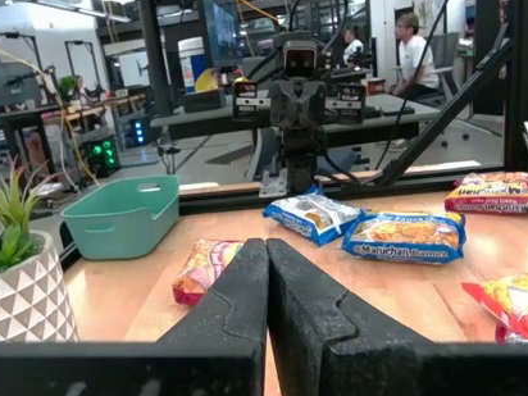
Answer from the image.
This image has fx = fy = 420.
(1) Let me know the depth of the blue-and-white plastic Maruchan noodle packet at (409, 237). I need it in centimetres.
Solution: Approximately 48.1 cm.
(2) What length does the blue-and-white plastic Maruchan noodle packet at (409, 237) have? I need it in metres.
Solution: Approximately 0.136 m.
